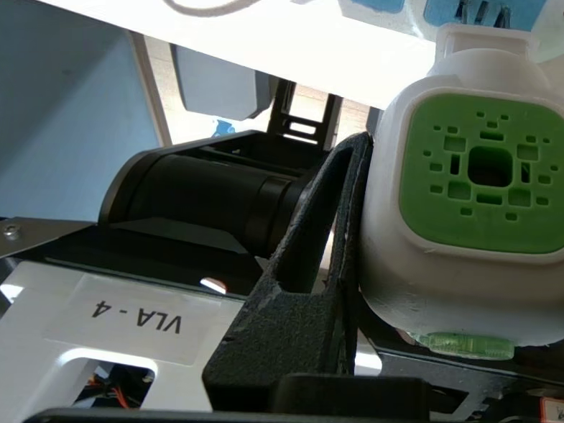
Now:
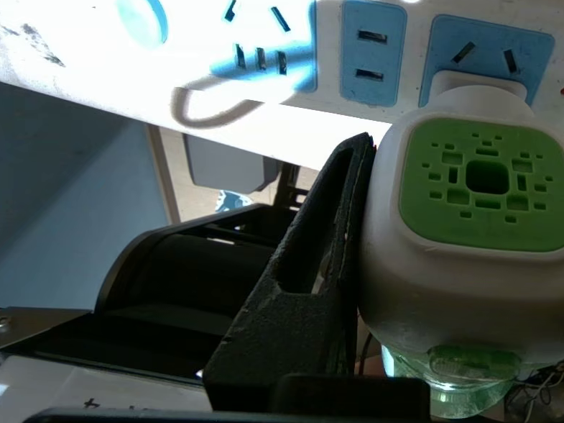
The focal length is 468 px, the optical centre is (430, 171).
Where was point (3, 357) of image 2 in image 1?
[15, 262]
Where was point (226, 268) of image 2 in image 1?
[224, 188]
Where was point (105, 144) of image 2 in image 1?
[93, 65]
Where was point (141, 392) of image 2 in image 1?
[149, 297]
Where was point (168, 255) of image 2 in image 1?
[166, 173]
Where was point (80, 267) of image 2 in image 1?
[76, 188]
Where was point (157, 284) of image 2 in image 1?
[157, 201]
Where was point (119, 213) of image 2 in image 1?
[112, 136]
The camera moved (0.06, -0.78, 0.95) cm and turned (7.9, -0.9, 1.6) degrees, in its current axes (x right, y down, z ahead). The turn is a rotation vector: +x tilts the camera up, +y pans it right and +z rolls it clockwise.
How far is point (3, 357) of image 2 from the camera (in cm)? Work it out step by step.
Same point in image 1: (15, 262)
Lens distortion: small
Without the rotation = (15, 262) rotated by (-7.9, 0.9, -1.6) degrees = (16, 341)
Shift in y = 341 - 357 = -16 px
Pixels from centre = 341 - 171 = 170 px
Depth = (focal length * move down - pixels from centre * move ahead) / shift = (468 * (-0.78) - 170 * 0.95) / (-16) = (-365.04 - 161.5) / (-16) = -526.54 / (-16) = 32.9 cm
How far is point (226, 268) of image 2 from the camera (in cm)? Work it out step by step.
Same point in image 1: (224, 188)
Lens distortion: small
Without the rotation = (224, 188) rotated by (-7.9, 0.9, -1.6) degrees = (231, 259)
Shift in y = 259 - 268 = -9 px, too small to triangulate
Estimated depth: about 45.2 cm
